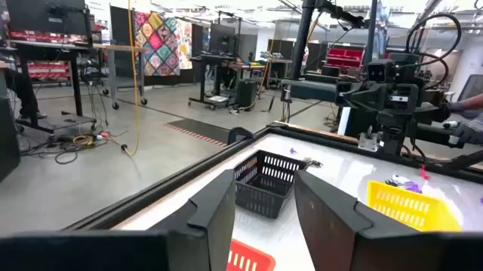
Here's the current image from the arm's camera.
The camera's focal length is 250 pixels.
Before approaching the yellow basket at (418, 210), how far must I move horizontally and vertically to be lined up, in cm? Answer in JSON. Positive means left and down.
Answer:
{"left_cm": -27.5, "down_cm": 19.1}
what is distance of the yellow basket at (418, 210) to the camera
Measure in cm. Answer in JSON.
Answer:
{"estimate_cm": 39.6}
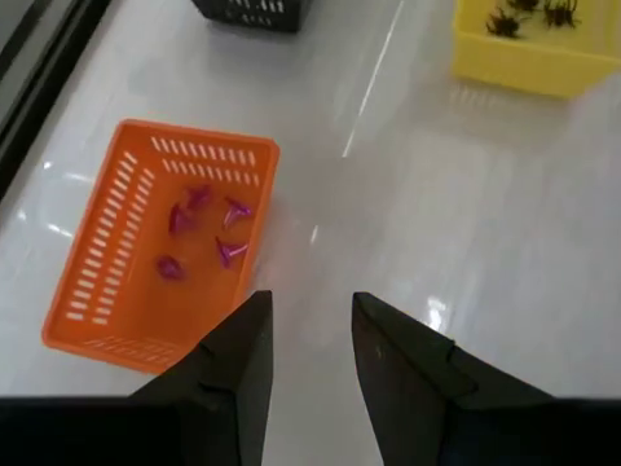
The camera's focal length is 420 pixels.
Before approaching the yellow basket at (554, 62), how far must I move horizontally and vertically to be lined up, in cm? Answer in JSON. Count left and down as positive.
Answer:
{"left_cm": -16.9, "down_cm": -7.0}
what is distance of the black plastic spider at (563, 20) to the camera
Measure in cm. Answer in JSON.
Answer:
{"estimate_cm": 32.1}
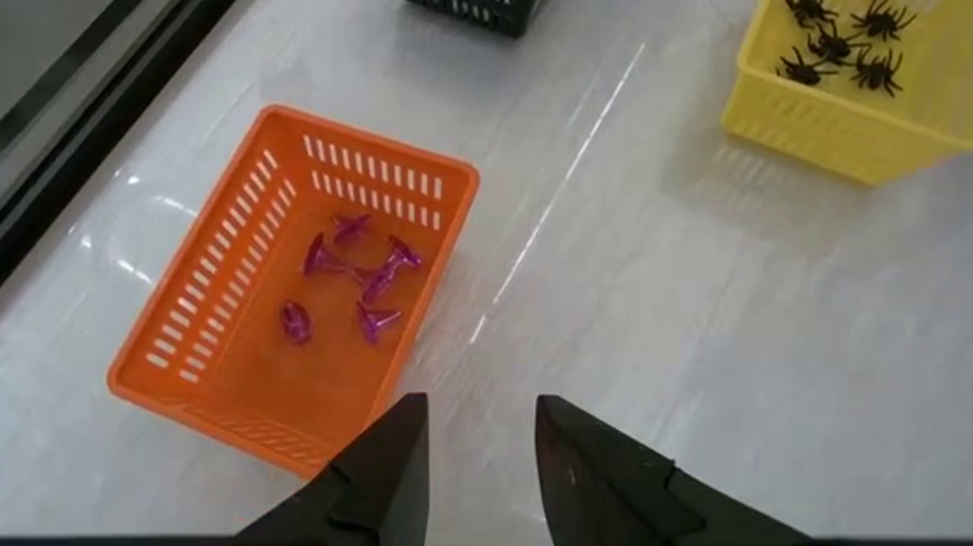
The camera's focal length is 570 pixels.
Before approaching the black plastic spider at (875, 70), how far must I move horizontally and vertically to be lined up, in cm? Answer in JSON. Use signs: + is left and down.
Answer:
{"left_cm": -24.5, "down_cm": -8.1}
what is distance of the orange basket at (284, 399) to the camera
Measure in cm. Answer in JSON.
Answer:
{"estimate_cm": 28.3}
